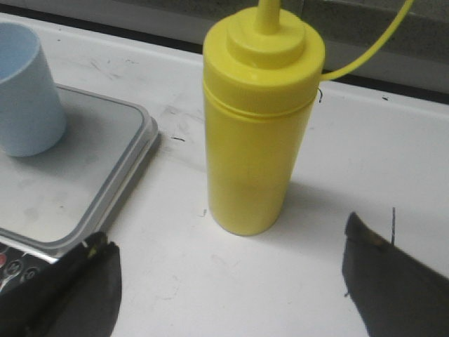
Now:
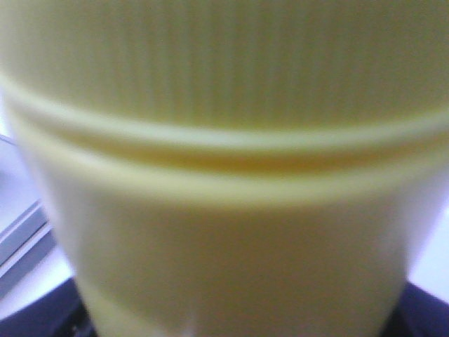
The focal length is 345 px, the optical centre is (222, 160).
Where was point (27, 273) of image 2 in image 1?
[135, 186]
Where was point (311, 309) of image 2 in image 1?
on the gripper
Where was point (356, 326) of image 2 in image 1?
on the gripper
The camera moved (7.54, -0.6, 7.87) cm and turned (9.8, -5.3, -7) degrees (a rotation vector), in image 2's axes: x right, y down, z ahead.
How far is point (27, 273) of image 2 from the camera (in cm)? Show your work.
Match in image 1: (135, 186)
Lens distortion: small
Corrected for the turn = (135, 186) rotated by (-9.8, 5.3, 7) degrees = (160, 236)
Parallax in x = 160 - 27 = 133 px
Pixels from centre = 160 - 222 = -62 px
Depth = (focal length * move right - pixels from centre * move ahead) / parallax = (345 * 7.54 - (-62) * 7.87) / 133 = (2601.3 - (-487.94)) / 133 = 3089.24 / 133 = 23.2 cm
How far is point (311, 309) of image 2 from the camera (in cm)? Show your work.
Match in image 1: it moves with the camera, so can't triangulate
Depth: about 6.6 cm
